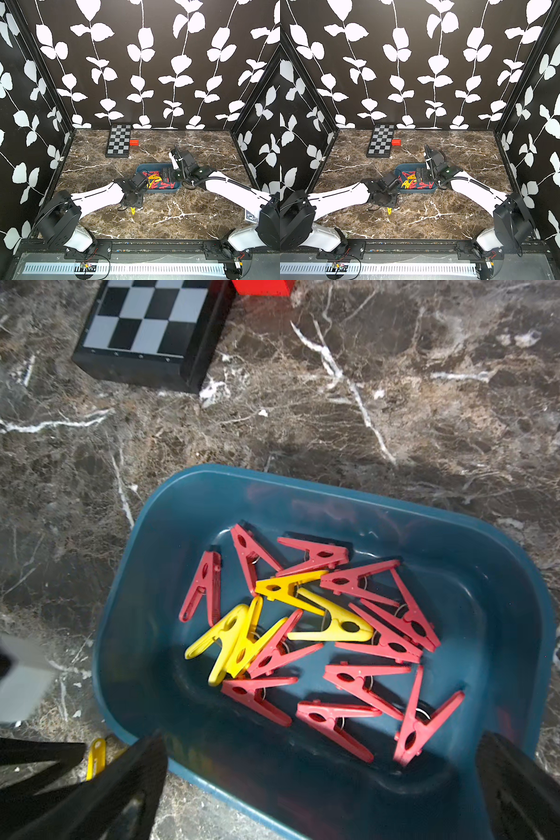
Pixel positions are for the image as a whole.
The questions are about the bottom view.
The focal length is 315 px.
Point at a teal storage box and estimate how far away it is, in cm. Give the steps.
Position in the image: (505, 579)
Opposite edges: (103, 618), (542, 710)
Size in pixels = √((542 − 103)² + (710 − 618)²) = 449 px
Actual size ≈ 24.6 cm
Distance = focal length × actual size / size in pixels = 315 × 24.6 / 449 = 17.3 cm
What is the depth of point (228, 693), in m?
0.226
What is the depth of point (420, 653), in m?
0.200
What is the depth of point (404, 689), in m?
0.208
